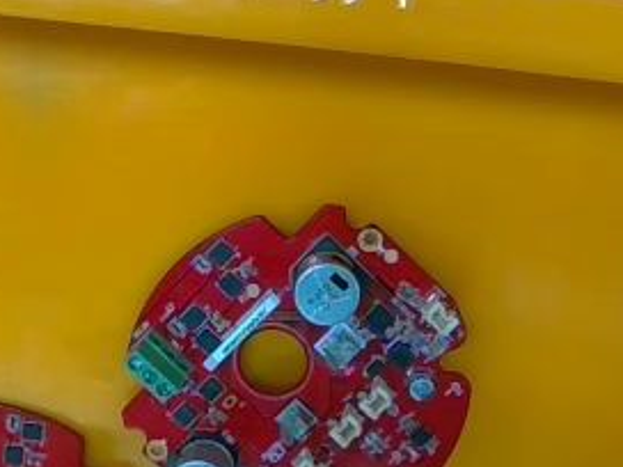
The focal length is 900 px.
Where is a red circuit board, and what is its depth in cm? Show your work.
Pixel: (399, 326)
Edge pixels: (230, 446), (413, 263)
Size in the image = √((413 - 230)² + (446 - 263)²) = 259 px
Physical size ≈ 7.1 cm
Distance from the camera = focal length · physical size / size in the image = 900 · 7.1 / 259 = 24.7 cm
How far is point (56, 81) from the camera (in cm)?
23.0
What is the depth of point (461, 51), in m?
0.164
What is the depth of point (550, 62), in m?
0.164
